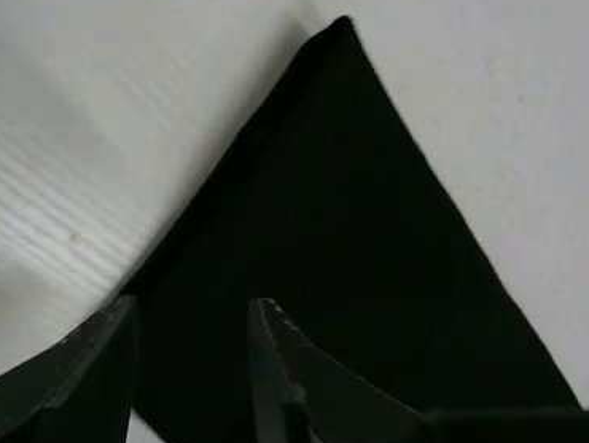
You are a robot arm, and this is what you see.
Depth of the spot at 500,372 from the viewer?
[a] 218 millimeters
[b] 377 millimeters
b
Is the spot at 263,381 more in the foreground than the spot at 182,321?
[a] Yes
[b] No
a
Could you estimate how far the spot at 328,101 is from the camera?
[a] 261 millimeters
[b] 367 millimeters
a
distance from camera to the spot at 306,233?
[a] 253 millimeters
[b] 494 millimeters
a
Estimate the distance between the camera and the spot at 177,158.
[a] 480 millimeters
[b] 317 millimeters
[c] 209 millimeters
c
Guess how far the spot at 347,50 is from the lens.
[a] 387 millimeters
[b] 187 millimeters
[c] 269 millimeters
c
